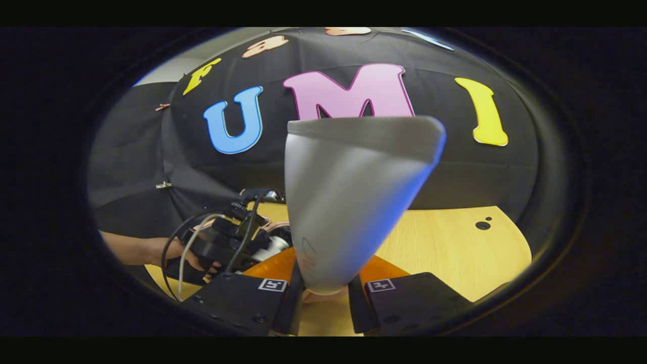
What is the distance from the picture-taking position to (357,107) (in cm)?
38.1

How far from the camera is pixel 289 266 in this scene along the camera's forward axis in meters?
0.10

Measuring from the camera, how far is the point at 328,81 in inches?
14.64

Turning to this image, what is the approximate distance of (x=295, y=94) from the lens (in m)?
0.41

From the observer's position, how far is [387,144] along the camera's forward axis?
0.04m

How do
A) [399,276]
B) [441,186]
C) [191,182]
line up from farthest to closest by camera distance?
[191,182] > [441,186] > [399,276]

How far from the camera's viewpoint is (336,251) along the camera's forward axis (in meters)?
0.06

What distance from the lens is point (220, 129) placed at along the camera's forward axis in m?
0.50

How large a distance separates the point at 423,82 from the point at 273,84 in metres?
0.48

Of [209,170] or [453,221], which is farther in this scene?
[209,170]

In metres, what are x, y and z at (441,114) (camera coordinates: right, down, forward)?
(0.326, -0.226, 0.307)

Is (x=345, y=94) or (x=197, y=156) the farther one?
(x=197, y=156)

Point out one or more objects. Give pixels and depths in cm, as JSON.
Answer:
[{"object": "pale squeeze tube", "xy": [349, 202], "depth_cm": 5.2}, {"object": "table", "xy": [445, 247], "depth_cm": 28.3}]

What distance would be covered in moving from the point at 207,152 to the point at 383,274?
770mm

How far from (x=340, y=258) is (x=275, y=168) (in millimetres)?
537

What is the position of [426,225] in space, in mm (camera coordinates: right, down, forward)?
(309, 133, 395)

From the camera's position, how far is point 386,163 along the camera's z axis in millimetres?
43

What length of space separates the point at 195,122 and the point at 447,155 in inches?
37.40
